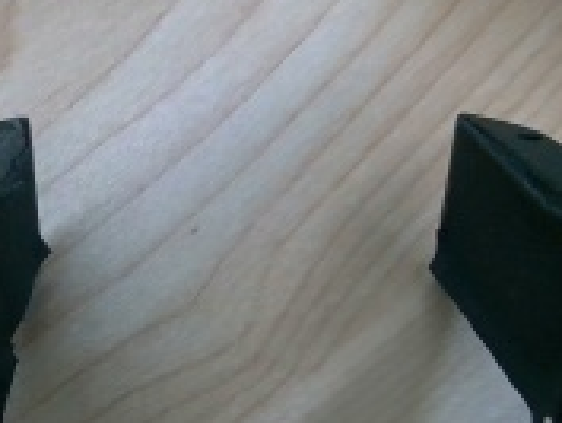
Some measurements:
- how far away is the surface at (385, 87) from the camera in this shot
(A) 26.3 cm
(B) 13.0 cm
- (B) 13.0 cm
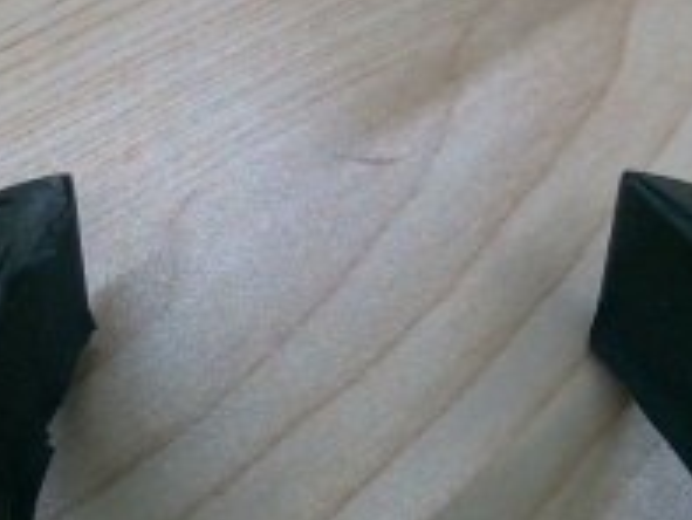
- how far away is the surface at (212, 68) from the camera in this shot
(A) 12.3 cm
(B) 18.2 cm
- (A) 12.3 cm
